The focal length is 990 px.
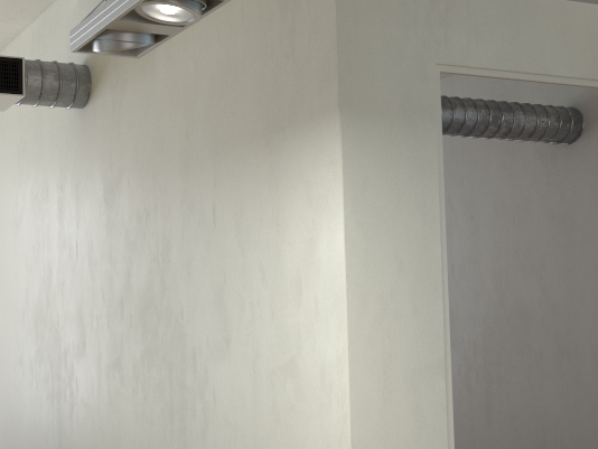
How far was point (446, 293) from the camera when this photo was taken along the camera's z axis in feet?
16.2

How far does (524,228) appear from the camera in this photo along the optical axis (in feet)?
33.5

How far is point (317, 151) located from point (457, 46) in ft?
2.83

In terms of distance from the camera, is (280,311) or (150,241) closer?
(280,311)

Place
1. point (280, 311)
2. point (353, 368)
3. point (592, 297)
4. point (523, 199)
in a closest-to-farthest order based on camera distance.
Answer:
point (353, 368)
point (280, 311)
point (592, 297)
point (523, 199)

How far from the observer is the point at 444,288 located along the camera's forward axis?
16.2ft

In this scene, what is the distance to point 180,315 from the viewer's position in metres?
5.85

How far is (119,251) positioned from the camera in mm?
6593

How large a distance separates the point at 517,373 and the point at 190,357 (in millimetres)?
5177

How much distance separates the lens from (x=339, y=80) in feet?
15.5

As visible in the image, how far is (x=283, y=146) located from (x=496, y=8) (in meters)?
1.21

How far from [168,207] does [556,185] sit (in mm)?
4937

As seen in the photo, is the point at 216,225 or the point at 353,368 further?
the point at 216,225

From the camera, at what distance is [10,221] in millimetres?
8502

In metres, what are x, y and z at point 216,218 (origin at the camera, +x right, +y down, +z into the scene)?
(-0.44, -0.03, 5.56)

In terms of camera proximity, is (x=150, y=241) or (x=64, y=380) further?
(x=64, y=380)

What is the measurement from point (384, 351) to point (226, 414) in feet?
3.65

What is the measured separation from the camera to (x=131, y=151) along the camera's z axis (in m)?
6.48

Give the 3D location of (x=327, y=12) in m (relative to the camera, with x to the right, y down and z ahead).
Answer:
(0.11, -0.96, 4.81)

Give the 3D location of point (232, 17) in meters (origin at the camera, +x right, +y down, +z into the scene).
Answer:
(-0.36, -1.11, 5.50)

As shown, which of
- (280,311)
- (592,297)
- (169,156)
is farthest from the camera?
(592,297)

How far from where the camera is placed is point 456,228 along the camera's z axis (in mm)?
10915

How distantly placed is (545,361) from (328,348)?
5652mm
